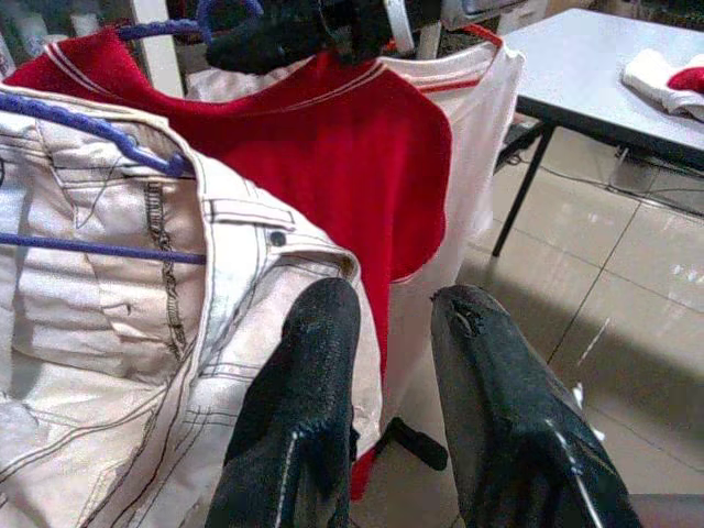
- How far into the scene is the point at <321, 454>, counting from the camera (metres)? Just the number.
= 0.062
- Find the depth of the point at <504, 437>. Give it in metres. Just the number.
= 0.061
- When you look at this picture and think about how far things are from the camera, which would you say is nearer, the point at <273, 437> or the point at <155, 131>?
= point at <273, 437>
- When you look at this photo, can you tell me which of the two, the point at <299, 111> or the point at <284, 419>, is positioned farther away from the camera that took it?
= point at <299, 111>
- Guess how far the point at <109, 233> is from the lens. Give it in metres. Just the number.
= 0.230
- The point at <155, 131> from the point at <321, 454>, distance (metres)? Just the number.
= 0.185
